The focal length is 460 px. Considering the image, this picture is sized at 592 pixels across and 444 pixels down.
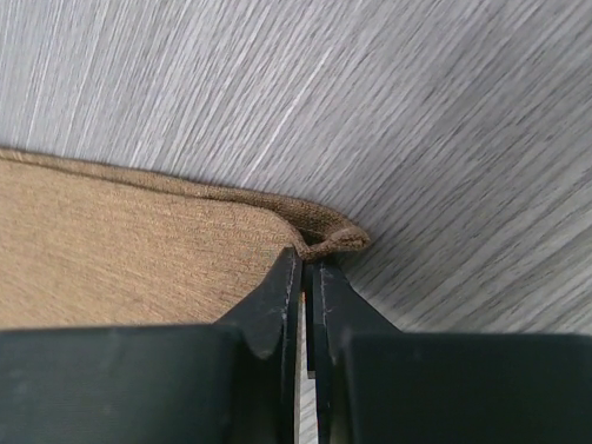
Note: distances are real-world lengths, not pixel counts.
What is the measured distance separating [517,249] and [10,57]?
0.267 meters

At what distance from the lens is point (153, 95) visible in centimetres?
18.7

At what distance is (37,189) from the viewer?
0.261 metres

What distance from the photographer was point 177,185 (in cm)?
18.6

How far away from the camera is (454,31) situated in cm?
11.3

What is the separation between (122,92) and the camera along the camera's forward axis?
0.199 meters

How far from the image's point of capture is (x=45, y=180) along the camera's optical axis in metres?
0.252

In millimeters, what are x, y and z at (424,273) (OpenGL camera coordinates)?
(38, -15, -134)

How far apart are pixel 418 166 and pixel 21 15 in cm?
22.0

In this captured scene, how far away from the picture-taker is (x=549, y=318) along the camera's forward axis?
0.116 m

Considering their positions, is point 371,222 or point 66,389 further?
point 371,222

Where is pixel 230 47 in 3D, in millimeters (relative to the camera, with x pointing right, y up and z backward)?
(-22, 60, -157)

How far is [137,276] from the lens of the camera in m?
0.221

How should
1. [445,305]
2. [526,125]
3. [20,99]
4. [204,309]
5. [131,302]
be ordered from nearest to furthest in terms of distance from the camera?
[526,125], [445,305], [204,309], [131,302], [20,99]

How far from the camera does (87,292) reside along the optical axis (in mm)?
254

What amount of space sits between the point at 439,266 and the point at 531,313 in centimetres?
2.7

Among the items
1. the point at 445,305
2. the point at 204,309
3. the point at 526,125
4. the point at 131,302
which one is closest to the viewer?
the point at 526,125

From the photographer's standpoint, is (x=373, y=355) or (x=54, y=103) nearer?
(x=373, y=355)

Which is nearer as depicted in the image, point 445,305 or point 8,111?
point 445,305

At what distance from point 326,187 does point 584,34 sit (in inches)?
3.14

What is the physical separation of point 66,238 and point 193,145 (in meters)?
0.119

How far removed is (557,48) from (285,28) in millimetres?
78

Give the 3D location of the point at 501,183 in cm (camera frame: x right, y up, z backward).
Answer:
(5.3, 1.0, -11.5)
